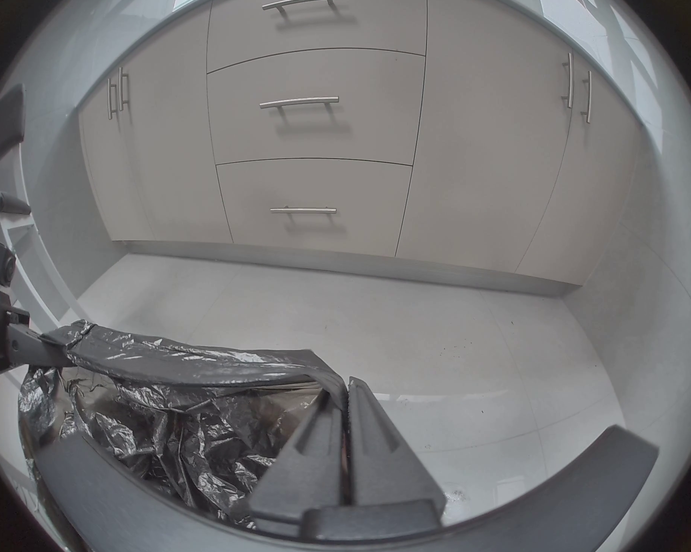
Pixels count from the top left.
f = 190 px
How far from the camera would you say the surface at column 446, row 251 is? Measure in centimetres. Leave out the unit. 46.2
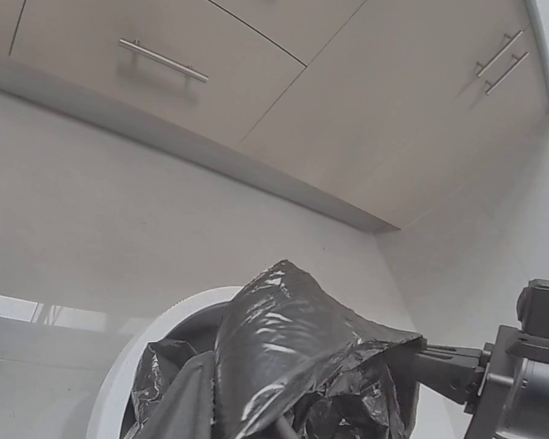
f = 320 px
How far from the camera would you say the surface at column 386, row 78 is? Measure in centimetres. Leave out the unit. 60.0
